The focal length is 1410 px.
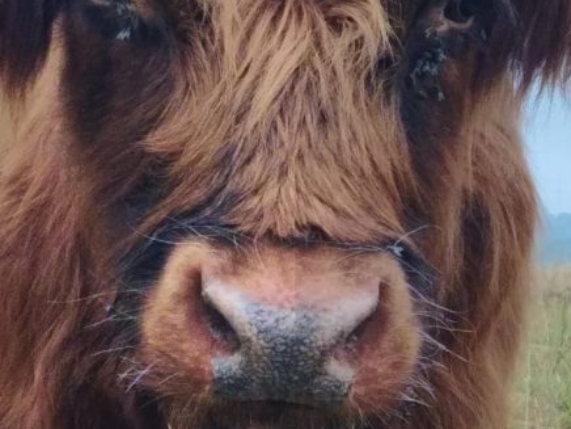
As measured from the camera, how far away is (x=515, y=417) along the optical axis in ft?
16.8

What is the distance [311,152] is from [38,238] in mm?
801

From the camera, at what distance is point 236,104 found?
210cm

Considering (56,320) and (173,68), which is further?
(56,320)

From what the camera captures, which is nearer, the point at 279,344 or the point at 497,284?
the point at 279,344

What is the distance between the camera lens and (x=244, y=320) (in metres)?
1.84

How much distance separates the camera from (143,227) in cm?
226

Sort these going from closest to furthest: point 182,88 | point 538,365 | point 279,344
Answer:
point 279,344 → point 182,88 → point 538,365

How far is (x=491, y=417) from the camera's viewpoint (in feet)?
9.64

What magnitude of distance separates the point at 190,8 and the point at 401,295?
564mm

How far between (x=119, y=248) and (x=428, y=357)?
0.59 m

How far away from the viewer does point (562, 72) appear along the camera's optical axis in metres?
2.78

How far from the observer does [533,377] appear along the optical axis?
222 inches

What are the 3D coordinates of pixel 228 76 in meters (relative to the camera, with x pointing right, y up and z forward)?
(-0.09, 0.21, 2.12)

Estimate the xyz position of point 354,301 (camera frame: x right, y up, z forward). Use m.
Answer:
(0.09, -0.12, 1.90)

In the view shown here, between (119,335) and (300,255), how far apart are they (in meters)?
0.57

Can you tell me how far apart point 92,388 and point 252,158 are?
766mm

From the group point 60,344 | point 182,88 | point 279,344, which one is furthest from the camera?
point 60,344

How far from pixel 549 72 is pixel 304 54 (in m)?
0.82

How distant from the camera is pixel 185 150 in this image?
2.16 metres

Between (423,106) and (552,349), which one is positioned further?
(552,349)

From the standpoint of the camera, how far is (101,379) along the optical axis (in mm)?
2591

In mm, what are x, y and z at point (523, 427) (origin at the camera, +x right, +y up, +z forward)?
(853, -760, 5098)
